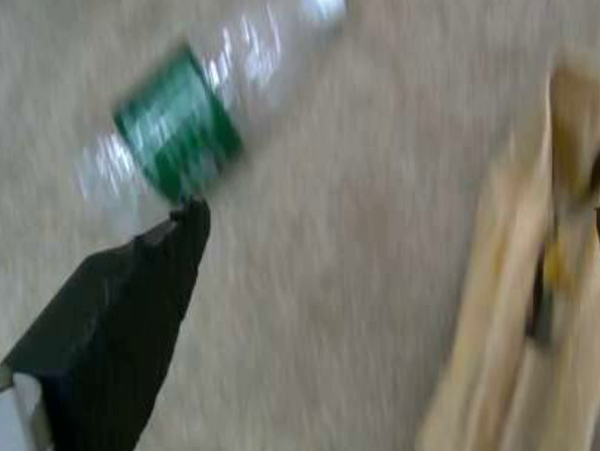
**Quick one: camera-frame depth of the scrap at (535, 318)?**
0.217 meters

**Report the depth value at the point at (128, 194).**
0.306 meters

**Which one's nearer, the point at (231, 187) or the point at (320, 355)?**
The point at (320, 355)

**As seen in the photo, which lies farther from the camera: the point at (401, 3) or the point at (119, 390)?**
The point at (401, 3)

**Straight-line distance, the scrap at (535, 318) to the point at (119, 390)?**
0.193 meters

